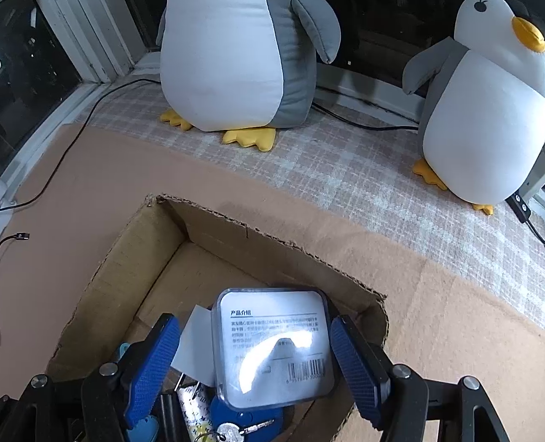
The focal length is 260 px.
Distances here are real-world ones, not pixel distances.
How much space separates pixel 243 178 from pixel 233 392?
0.185m

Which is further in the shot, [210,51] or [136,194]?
[136,194]

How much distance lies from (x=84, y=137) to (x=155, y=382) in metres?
0.407

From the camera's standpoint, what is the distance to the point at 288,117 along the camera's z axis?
251 mm

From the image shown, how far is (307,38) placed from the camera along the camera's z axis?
0.645 feet

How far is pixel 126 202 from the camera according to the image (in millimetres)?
244

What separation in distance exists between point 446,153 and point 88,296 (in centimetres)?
30.3

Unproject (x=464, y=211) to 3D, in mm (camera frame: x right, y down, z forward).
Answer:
(199, -16, 215)

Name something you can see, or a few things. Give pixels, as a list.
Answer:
- clear plastic case (274, 349)

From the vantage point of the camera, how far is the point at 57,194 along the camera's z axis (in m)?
0.268

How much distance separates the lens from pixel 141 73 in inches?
15.56

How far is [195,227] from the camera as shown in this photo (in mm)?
189

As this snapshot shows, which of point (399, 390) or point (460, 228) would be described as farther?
point (460, 228)

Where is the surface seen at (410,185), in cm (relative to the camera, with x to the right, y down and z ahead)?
(13.7, -3.9, 23.2)

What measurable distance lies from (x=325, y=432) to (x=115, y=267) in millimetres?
165

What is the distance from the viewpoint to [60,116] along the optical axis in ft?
1.163

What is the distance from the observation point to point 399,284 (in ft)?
0.607

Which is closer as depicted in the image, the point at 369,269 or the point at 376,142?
the point at 369,269
